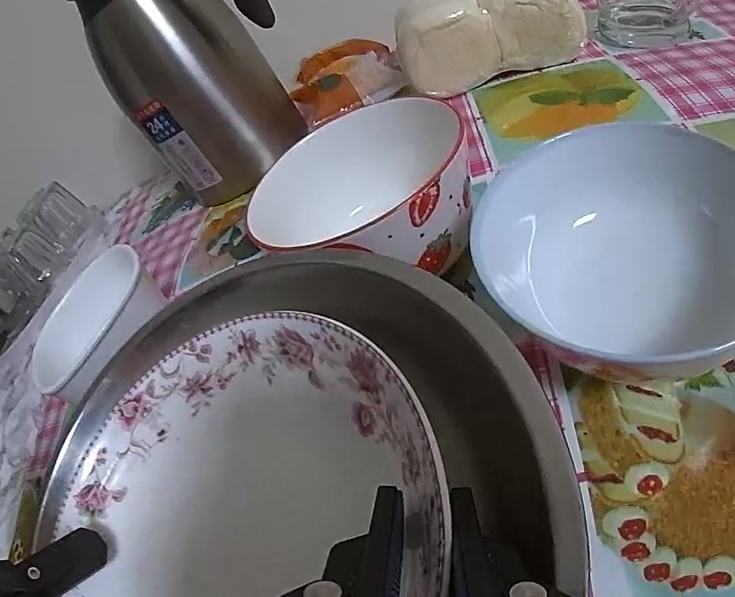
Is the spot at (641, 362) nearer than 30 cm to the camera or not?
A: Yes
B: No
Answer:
A
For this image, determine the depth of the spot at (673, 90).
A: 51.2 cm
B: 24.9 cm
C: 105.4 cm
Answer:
B
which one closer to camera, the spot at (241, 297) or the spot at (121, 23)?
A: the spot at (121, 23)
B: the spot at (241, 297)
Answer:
B
